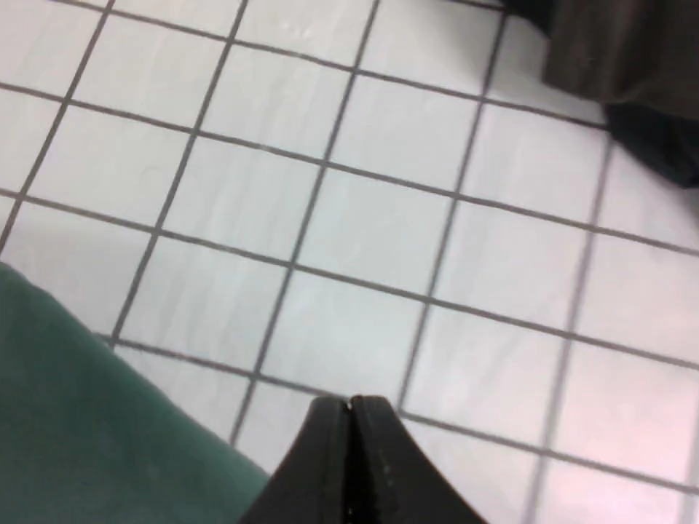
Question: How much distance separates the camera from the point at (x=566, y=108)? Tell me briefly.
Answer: The camera is separated from the point at (x=566, y=108) by 25.1 centimetres.

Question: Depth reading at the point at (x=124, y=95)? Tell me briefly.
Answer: In camera coordinates, the point at (x=124, y=95) has a depth of 24.4 centimetres.

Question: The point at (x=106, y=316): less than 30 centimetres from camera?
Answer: yes

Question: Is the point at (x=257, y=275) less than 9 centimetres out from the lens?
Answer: no

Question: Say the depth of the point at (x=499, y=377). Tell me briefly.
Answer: The distance between the lens and the point at (x=499, y=377) is 21.7 centimetres.

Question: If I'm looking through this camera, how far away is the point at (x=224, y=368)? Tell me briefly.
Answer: The camera is separated from the point at (x=224, y=368) by 21.3 centimetres.

